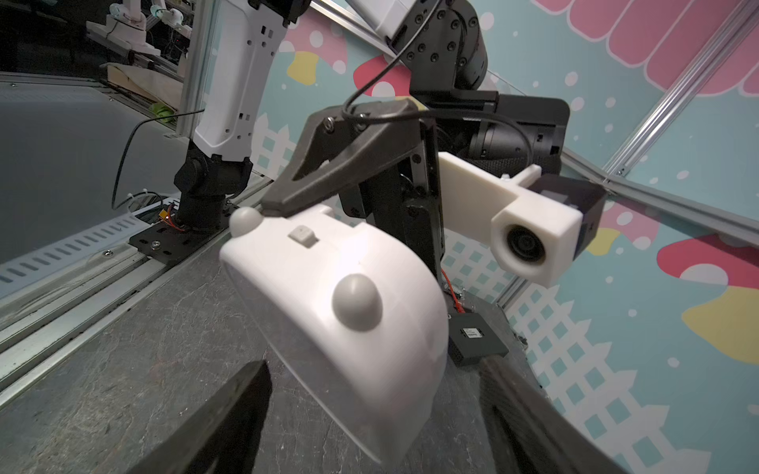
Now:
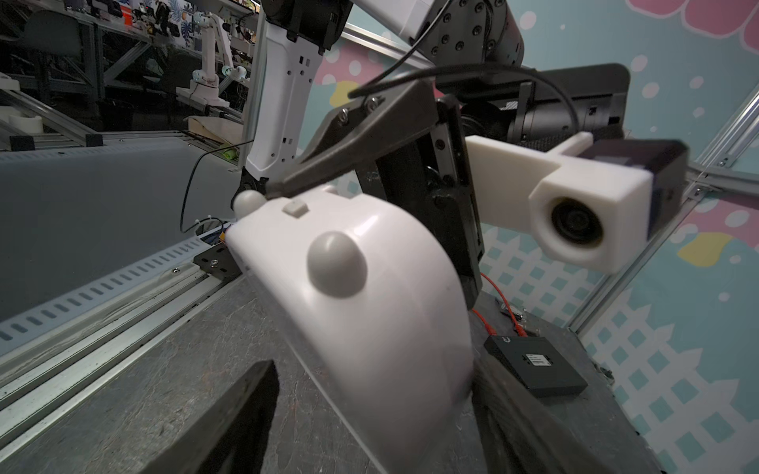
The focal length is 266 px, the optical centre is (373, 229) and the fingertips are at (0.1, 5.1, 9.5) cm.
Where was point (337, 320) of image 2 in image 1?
[360, 349]
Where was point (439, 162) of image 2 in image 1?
[414, 173]
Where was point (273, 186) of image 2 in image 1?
[270, 204]
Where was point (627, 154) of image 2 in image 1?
[566, 192]
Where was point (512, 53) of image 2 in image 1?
[478, 69]
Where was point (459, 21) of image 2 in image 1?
[436, 32]
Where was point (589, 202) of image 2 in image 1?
[537, 232]
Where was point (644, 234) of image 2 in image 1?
[572, 256]
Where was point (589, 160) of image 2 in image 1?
[538, 194]
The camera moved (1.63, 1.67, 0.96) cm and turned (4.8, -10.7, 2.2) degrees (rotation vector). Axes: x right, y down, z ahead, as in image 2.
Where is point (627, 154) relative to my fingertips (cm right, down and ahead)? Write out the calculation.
Same point in image 1: (566, 192)
Lens distortion: small
With the camera's turn undone = (566, 192) rotated by (-4.8, 10.7, -2.2) degrees = (651, 200)
Parallax in y = 200 - 154 = 46 px
Pixels from centre = 200 - 229 = -29 px
Depth = (focal length * move down - pixels from centre * move ahead) / parallax = (266 * 1.67 - (-29) * 0.96) / 46 = (444.22 - (-27.84)) / 46 = 472.06 / 46 = 10.3 cm
Right of the camera: about 9.9 cm
Down from the camera: about -2.7 cm
Offset = (right, down, depth) - fingertips = (9.9, -2.7, 10.3) - (0.1, 5.1, 9.5) = (9.8, -7.8, 0.8) cm
Between the fingers? no
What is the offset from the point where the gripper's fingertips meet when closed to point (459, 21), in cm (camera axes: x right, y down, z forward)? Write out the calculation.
Same point in image 1: (436, 32)
Lens distortion: small
With the camera's turn undone = (436, 32) rotated by (-4.8, 10.7, -2.2) degrees = (479, 51)
Parallax in y = 51 - 21 = 30 px
Pixels from centre = 51 - 229 = -178 px
Depth = (focal length * move down - pixels from centre * move ahead) / parallax = (266 * 1.67 - (-178) * 0.96) / 30 = (444.22 - (-170.88)) / 30 = 615.1 / 30 = 20.5 cm
Right of the camera: about 6.7 cm
Down from the camera: about -15.0 cm
Offset = (right, down, depth) - fingertips = (6.7, -15.0, 20.5) - (0.1, 5.1, 9.5) = (6.6, -20.1, 11.0) cm
Between the fingers? no
